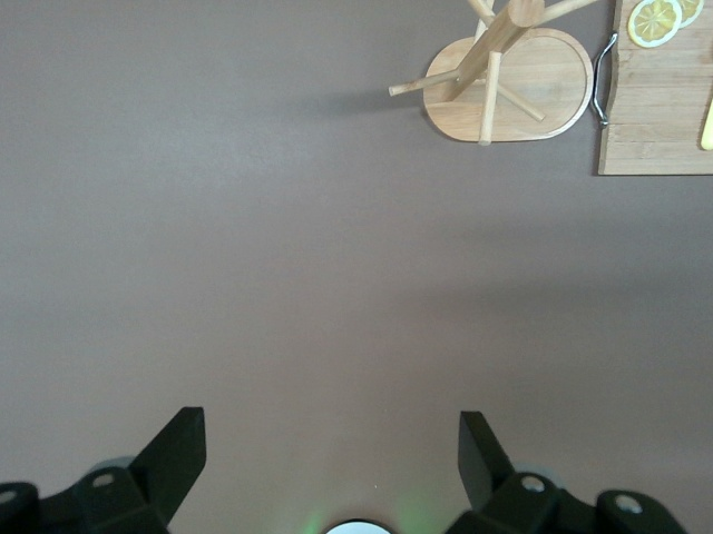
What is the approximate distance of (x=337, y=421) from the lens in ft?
2.215

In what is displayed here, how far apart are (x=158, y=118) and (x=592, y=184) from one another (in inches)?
23.68

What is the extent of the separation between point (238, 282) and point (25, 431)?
17.35 inches

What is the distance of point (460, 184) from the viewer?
1.956 feet

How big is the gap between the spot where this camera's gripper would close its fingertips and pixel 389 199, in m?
0.470

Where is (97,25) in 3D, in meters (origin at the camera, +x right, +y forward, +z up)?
(-0.345, 0.563, 0.325)

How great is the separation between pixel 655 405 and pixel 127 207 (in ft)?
2.760

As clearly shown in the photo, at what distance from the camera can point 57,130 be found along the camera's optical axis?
23.28 inches

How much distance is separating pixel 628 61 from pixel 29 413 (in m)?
1.011

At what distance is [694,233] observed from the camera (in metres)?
0.602

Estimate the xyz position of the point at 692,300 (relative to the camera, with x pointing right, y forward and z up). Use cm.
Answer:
(48.4, 62.3, -4.3)

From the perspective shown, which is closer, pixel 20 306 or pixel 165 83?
pixel 165 83

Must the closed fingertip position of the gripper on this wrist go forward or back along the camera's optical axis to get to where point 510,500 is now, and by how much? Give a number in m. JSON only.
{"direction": "back", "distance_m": 0.065}

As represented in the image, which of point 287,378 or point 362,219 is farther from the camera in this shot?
point 287,378

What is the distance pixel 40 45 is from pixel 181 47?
0.187m

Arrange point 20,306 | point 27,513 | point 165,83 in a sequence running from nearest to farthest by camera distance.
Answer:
point 27,513 → point 165,83 → point 20,306

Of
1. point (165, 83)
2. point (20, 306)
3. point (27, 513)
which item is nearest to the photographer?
point (27, 513)

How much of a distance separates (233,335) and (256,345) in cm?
3.8

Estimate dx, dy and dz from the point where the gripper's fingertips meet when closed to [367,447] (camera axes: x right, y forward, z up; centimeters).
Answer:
(2.2, 52.0, -21.8)

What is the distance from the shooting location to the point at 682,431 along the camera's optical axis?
2.183 feet

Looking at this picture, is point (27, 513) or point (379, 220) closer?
point (27, 513)

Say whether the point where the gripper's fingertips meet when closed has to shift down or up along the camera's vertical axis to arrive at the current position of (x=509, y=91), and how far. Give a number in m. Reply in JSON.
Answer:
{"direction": "up", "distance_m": 0.245}

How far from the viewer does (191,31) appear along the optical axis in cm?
56.2

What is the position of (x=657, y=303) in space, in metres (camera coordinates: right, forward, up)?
(0.435, 0.625, -0.046)

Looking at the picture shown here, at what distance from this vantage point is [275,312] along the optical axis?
0.640 m

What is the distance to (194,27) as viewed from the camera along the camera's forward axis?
0.561 metres

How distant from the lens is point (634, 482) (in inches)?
26.99
